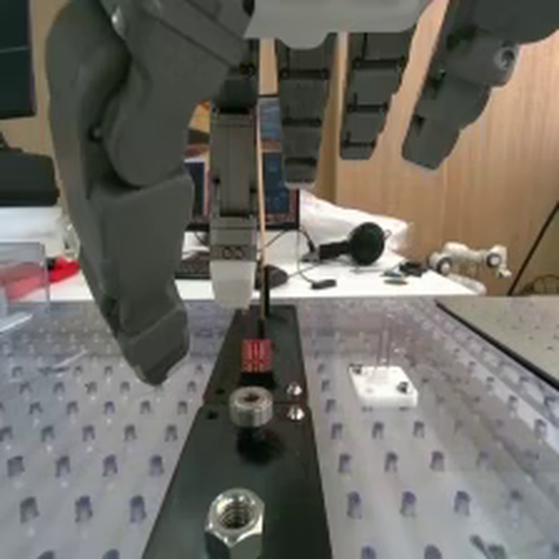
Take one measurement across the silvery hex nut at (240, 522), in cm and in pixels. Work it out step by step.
Physical size ≈ 1.9 cm
Edges: (205, 522), (263, 522)
Size in the image = 263 - 205 = 58 px
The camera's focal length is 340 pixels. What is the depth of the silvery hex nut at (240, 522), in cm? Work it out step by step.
Distance from the camera = focal length · physical size / size in the image = 340 · 1.9 / 58 = 11.1 cm
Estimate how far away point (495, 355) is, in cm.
29.6
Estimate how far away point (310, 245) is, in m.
1.16
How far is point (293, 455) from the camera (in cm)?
17.2
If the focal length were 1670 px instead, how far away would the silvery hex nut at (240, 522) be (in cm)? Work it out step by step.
Distance from the camera = focal length · physical size / size in the image = 1670 · 1.9 / 58 = 54.7 cm
